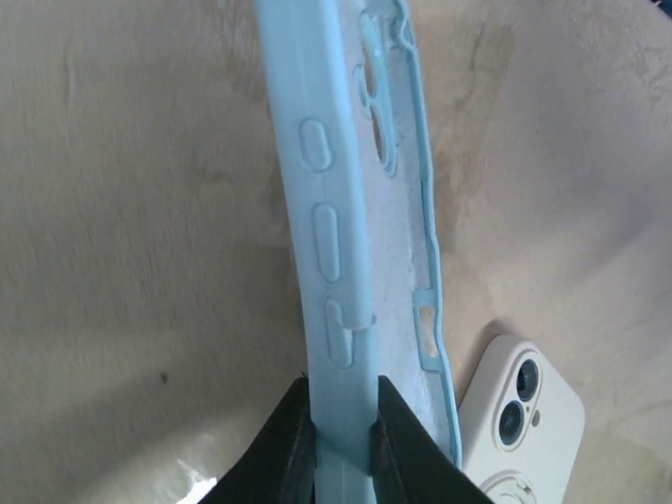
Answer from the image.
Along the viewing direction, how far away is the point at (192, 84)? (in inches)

3.9 in

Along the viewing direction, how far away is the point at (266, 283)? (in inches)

4.4 in

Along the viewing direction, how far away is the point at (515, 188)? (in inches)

7.0 in

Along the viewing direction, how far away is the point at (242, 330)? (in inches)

4.2 in

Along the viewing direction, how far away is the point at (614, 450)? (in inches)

9.2 in

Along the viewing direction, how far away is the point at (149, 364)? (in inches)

3.7 in

